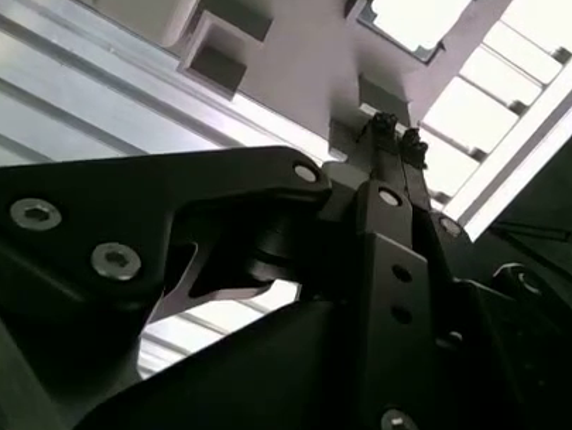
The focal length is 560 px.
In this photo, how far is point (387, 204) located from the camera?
0.121 m

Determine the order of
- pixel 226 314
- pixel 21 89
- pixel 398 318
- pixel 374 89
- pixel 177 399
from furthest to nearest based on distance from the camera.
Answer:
pixel 226 314
pixel 21 89
pixel 374 89
pixel 398 318
pixel 177 399

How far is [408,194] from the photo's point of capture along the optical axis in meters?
0.139

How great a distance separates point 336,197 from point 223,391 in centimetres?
6.4

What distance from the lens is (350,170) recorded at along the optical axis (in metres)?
0.138

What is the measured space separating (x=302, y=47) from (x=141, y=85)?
10.6 centimetres

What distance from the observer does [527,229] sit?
132.2 centimetres

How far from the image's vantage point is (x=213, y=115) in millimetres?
364

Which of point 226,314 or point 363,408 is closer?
point 363,408

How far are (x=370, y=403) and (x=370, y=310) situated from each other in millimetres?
18

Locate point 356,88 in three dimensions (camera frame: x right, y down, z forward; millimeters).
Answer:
(43, -77, 336)

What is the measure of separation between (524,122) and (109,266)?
32.5 cm

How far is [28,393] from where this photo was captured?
7.4 cm

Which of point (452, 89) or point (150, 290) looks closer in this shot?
point (150, 290)

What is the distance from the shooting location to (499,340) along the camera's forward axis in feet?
0.278

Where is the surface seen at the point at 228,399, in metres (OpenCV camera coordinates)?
(-0.007, 0.021, 0.067)

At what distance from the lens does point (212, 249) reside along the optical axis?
0.110 m

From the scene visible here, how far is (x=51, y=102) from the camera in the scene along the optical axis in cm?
37.1

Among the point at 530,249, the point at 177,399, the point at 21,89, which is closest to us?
the point at 177,399

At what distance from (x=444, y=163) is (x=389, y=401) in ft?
1.040

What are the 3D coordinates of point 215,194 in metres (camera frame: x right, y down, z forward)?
(-0.012, -0.004, 0.100)

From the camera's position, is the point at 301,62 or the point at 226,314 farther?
the point at 226,314

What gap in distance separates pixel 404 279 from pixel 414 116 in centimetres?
26.5
